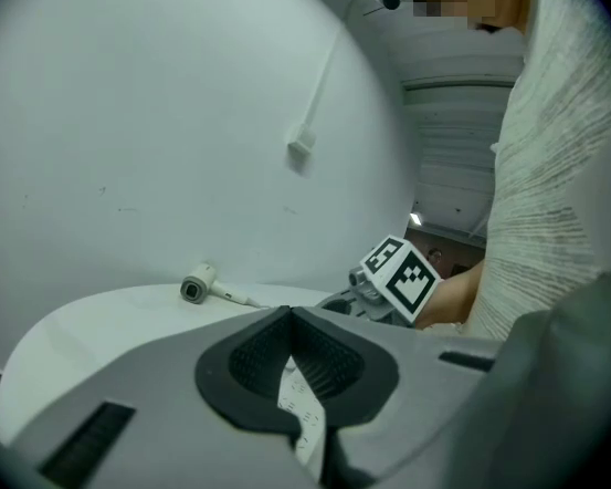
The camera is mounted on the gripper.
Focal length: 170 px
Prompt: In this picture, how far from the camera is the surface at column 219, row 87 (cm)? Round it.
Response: ~32 centimetres

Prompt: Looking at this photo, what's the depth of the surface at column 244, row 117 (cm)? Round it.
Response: ~40 centimetres

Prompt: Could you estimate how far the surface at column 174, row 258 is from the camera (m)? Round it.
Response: ~0.40 metres

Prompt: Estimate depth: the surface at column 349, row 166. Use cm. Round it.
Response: ~81 centimetres

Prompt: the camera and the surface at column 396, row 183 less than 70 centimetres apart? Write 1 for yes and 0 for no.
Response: 0

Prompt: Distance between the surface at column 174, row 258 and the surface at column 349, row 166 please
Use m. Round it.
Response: ~0.87 metres

